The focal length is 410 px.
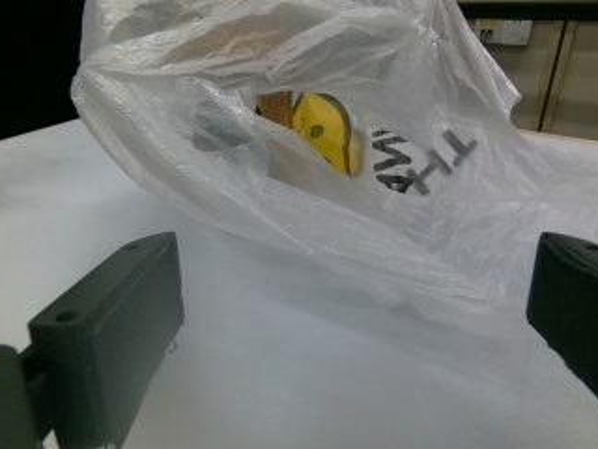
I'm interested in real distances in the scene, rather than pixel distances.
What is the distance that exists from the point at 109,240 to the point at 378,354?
229 mm

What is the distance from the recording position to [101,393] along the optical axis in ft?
0.213

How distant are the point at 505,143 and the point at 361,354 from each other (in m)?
0.139

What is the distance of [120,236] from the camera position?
330 millimetres

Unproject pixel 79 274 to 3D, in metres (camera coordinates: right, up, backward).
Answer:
(-0.154, -0.035, -0.292)

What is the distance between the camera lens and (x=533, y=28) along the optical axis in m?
1.312

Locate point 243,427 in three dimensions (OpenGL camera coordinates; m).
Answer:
(-0.025, -0.092, -0.185)

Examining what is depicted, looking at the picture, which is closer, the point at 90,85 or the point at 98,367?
the point at 98,367

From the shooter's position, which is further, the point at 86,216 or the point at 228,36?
the point at 86,216

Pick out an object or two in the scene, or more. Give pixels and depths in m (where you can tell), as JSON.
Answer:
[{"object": "film", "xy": [324, 159]}, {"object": "yellow label", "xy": [327, 131], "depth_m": 0.305}]

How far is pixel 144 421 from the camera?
193 mm

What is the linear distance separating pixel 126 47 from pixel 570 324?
0.157 meters

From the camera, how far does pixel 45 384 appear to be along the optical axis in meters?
0.063

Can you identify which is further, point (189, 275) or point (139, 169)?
point (189, 275)

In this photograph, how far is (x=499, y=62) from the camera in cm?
140.8

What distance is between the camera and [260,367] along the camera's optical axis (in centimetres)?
21.2

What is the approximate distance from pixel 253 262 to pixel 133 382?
0.212 meters

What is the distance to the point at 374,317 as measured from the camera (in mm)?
234
